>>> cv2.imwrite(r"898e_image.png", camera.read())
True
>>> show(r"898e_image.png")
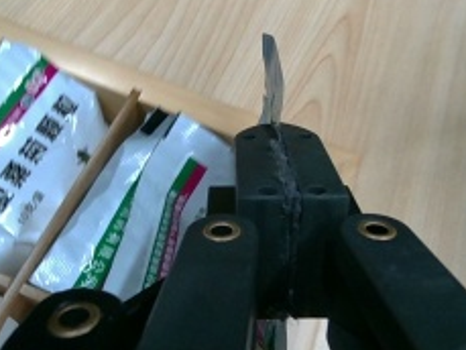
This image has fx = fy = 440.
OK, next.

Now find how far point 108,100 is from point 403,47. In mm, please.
about 213 mm
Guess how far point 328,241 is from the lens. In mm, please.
about 88 mm
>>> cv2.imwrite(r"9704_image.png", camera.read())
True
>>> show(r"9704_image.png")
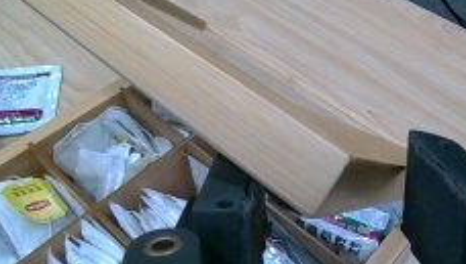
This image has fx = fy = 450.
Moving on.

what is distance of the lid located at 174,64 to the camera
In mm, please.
about 89 mm
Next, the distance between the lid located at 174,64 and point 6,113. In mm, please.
about 377 mm
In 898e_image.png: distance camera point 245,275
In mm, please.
about 68 mm
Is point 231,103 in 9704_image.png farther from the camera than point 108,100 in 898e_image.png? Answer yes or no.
no
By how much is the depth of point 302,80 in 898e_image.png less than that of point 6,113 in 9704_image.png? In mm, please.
155 mm
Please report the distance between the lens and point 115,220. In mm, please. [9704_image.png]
about 275 mm
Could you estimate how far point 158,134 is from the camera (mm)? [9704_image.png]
about 317 mm
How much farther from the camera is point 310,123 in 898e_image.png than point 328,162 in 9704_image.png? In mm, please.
177 mm
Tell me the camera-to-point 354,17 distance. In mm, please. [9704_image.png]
about 496 mm
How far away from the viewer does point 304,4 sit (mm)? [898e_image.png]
about 295 mm
